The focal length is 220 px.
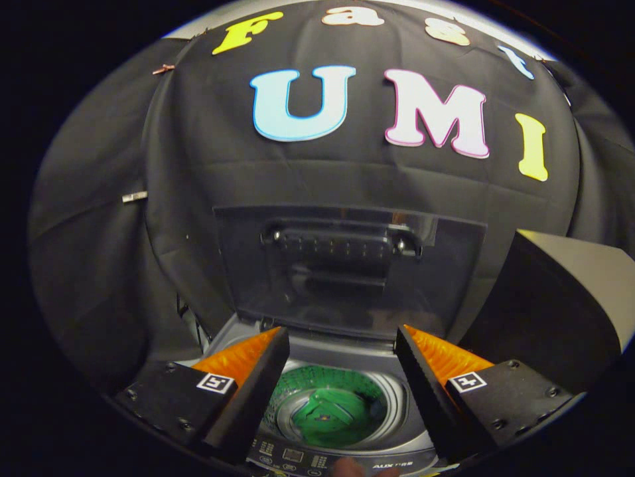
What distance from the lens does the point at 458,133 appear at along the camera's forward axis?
471 mm

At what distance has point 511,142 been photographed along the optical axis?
42.9 centimetres

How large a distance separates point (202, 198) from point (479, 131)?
0.948 metres

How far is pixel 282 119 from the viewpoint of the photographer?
540 millimetres

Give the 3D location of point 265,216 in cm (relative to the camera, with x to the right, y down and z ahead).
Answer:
(-6.8, -3.3, 27.8)

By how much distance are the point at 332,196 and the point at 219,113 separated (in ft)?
1.669

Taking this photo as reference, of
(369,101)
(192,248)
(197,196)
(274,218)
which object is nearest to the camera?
(274,218)

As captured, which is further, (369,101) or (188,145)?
(188,145)

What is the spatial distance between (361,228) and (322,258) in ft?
0.222

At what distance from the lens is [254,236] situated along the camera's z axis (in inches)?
11.52

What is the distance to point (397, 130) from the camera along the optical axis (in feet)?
1.664

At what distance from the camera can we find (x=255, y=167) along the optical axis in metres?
0.611

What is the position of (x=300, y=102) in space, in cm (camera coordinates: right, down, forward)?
(-6.3, -45.1, 51.3)

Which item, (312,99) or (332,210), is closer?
(332,210)

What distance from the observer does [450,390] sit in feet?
0.179

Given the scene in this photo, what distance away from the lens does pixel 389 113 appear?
0.490m

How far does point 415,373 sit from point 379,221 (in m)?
0.187

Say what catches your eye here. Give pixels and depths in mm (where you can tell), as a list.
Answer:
- green clothes (332, 414)
- raised smoked-plastic lid (346, 264): 267 mm
